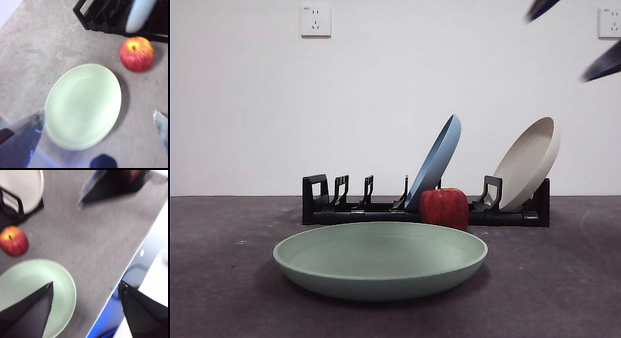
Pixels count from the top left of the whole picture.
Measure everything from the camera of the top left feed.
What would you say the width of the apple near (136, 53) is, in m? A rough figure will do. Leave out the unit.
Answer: 0.07
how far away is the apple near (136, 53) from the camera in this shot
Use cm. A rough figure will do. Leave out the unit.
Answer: 31
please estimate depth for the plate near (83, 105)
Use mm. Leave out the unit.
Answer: 386
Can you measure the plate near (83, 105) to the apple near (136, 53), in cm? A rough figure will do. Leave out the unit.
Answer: 18
